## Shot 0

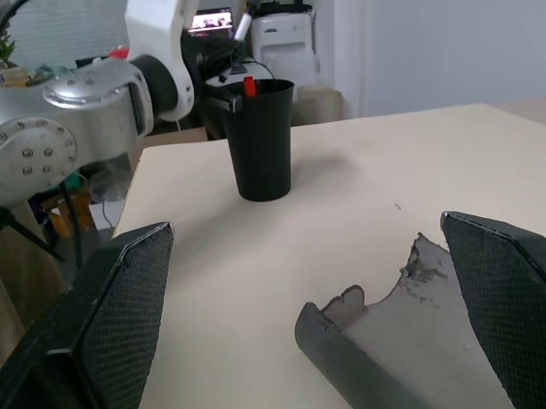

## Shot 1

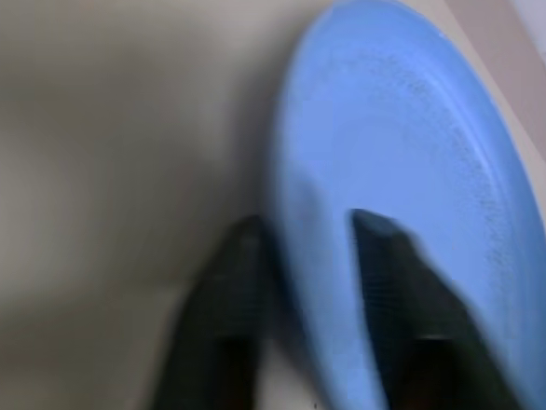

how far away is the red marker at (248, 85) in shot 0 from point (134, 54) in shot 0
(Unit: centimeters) Around 10.4 cm.
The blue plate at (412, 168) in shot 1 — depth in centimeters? 17.8 cm or so.
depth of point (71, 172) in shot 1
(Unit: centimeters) That's 8.6 cm.
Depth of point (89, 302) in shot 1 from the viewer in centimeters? About 8.1 cm from the camera.
